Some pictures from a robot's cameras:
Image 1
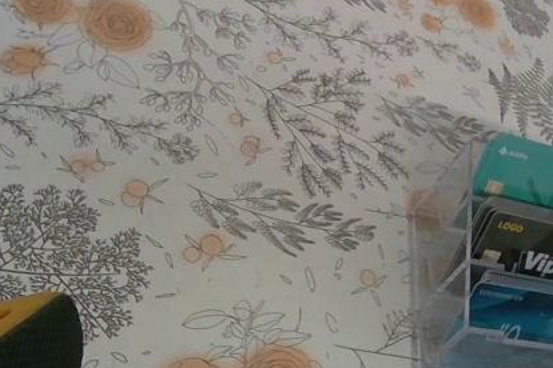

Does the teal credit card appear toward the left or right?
right
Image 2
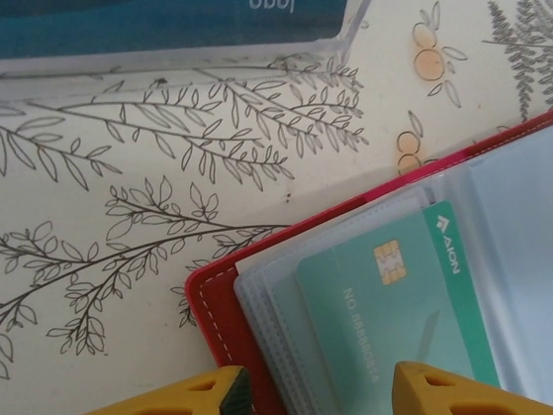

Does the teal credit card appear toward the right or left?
right
